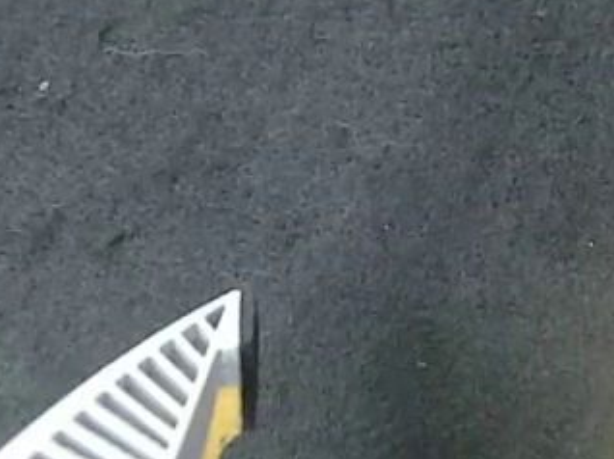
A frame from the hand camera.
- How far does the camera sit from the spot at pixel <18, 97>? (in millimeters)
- ~168 mm
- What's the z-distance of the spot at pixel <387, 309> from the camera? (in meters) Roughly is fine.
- ~0.16 m
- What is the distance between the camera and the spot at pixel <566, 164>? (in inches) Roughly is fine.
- ~6 in
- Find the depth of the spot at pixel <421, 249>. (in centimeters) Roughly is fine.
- ~16 cm
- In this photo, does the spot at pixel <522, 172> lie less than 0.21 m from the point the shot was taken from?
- yes
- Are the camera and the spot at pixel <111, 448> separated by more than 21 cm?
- no
